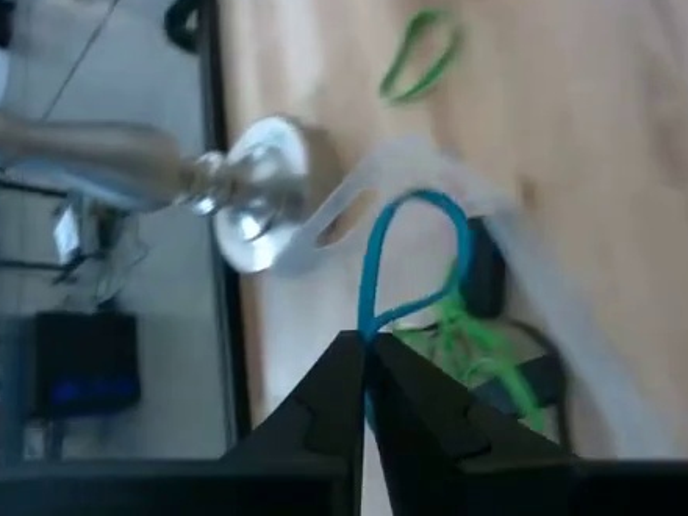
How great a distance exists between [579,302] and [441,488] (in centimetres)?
21.8

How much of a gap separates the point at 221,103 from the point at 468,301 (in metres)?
0.361

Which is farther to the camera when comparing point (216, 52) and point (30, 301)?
point (30, 301)

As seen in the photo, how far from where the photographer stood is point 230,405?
43.4 centimetres

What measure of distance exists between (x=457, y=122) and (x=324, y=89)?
0.136 metres

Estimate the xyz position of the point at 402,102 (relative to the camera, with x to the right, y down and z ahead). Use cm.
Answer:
(3.9, -10.6, 34.9)

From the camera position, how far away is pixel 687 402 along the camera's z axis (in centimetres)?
21.8

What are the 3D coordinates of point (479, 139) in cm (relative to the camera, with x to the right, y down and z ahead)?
(7.9, -7.0, 30.4)

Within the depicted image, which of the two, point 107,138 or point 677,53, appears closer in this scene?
point 677,53

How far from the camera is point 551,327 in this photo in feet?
0.858

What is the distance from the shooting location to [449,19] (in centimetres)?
32.7

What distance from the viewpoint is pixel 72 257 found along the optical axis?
3022 mm

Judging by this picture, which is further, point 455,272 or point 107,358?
point 107,358

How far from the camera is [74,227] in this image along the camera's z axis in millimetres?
3042

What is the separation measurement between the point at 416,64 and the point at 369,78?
0.141 ft

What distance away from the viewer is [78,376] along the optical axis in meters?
2.346

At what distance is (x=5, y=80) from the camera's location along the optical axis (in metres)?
4.530

